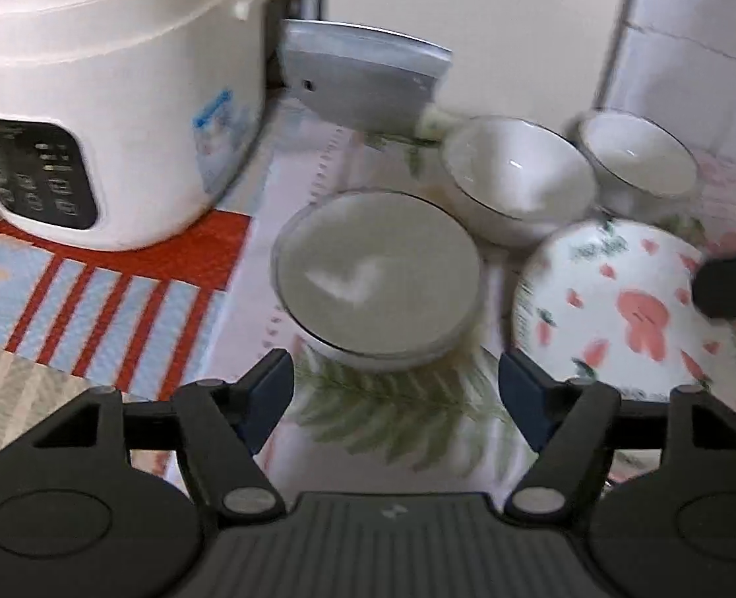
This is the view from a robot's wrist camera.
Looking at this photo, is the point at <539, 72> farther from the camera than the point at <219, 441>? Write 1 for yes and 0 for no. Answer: 1
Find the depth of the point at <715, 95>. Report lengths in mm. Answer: 414
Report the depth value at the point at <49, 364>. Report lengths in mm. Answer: 285
